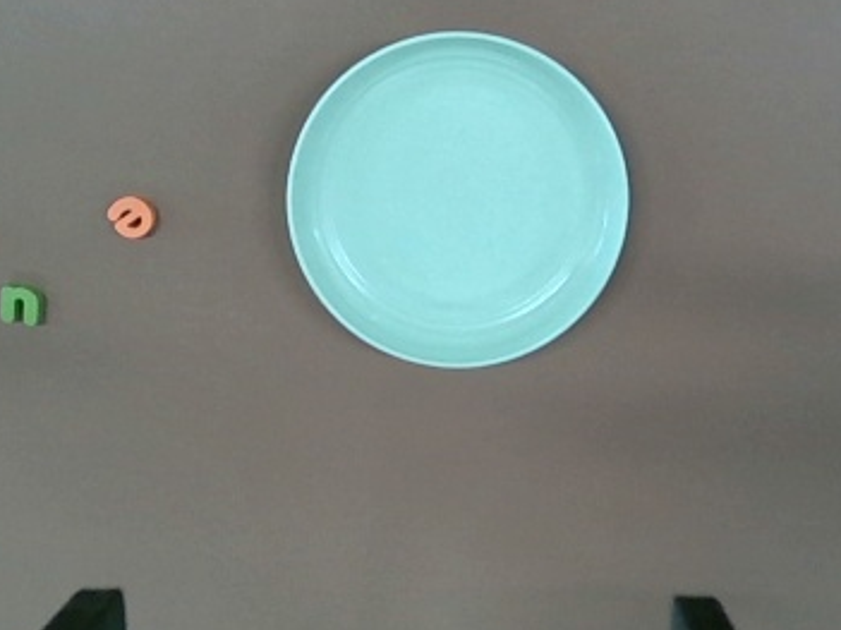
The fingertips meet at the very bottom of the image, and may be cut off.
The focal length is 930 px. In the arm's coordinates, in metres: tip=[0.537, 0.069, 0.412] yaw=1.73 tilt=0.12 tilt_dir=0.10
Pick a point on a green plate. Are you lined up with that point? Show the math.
Green plate: pixel (458, 200)
Where the gripper would land: (447, 218)
Error right in the image: about 0.007 m
Error up in the image: about 0.011 m
Image right, in the arm's axes = (cos(yaw), sin(yaw)) = (cos(1.73), sin(1.73)) = (-0.159, 0.987)
Image up, in the arm's axes = (-sin(yaw), cos(yaw)) = (-0.987, -0.159)
Move = error right * image right + error up * image up = 0.007 * (-0.159, 0.987) + 0.011 * (-0.987, -0.159) = (-0.012, 0.005) m
Goal = tip + move = (0.537, 0.069) + (-0.012, 0.005) = (0.525, 0.074) m
Length of the move = sqrt((-0.012)^2 + 0.005^2) = 0.013 m
Lined up (within 0.02 m)? 0.013 < 0.02, so yes
